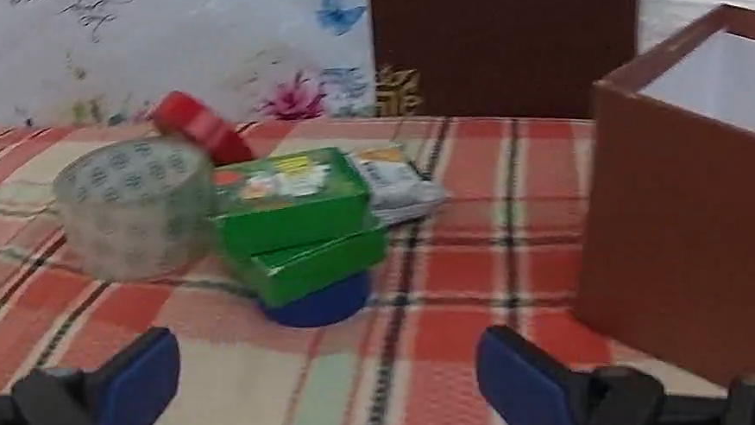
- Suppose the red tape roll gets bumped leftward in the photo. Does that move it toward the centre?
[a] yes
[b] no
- [b]
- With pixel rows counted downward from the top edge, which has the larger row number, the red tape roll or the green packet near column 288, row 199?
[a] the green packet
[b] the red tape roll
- [a]
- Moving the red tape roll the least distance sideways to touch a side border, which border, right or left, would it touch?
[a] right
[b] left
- [b]
